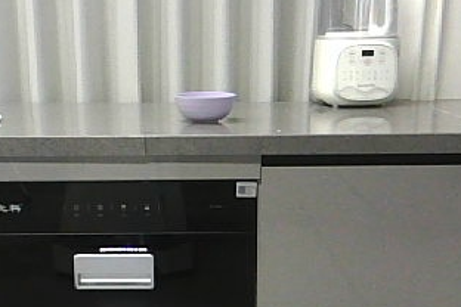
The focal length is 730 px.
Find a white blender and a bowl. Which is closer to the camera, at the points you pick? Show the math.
White blender: pixel (356, 8), depth ≈ 180.7 cm
Bowl: pixel (203, 107), depth ≈ 151.9 cm
Comparison: 151.9 < 180.7
Answer: bowl
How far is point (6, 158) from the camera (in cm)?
141.5
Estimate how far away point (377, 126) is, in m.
1.497
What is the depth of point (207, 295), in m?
1.509
